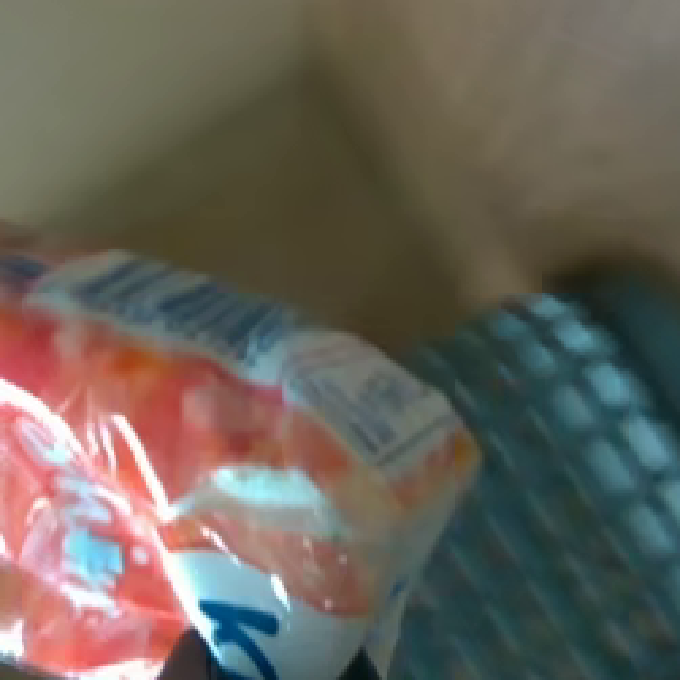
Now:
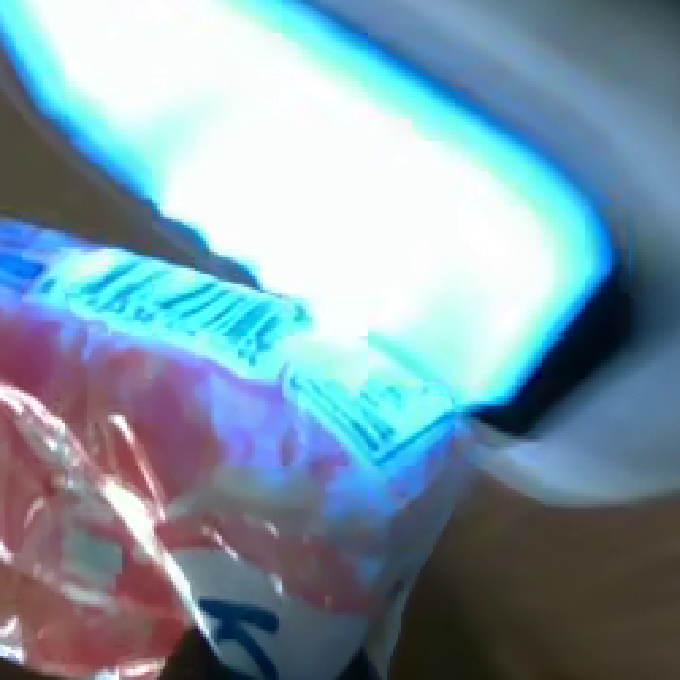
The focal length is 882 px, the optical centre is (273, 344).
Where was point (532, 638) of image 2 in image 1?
[518, 210]
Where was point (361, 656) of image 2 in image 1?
on the gripper
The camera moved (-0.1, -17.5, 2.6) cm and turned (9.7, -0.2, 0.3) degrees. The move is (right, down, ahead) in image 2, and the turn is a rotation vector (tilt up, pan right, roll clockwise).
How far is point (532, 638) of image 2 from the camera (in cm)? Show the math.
Match in image 1: (518, 210)
Lens distortion: small
Without the rotation = (518, 210) rotated by (-9.7, 0.2, -0.3) degrees = (518, 359)
Disparity in y = 359 − 638 = -279 px
Pixels from centre = 359 − 344 = 15 px
Depth = (focal length × move down − pixels from centre × move ahead) ÷ disparity = (882 × (-17.5) − 15 × 2.6) ÷ (-279) = (-15435 − 39) ÷ (-279) = -15474 ÷ (-279) = 55.5 cm
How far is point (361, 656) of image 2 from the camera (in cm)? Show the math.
Match in image 1: it moves with the camera, so can't triangulate
Depth by eye ≈ 8.1 cm
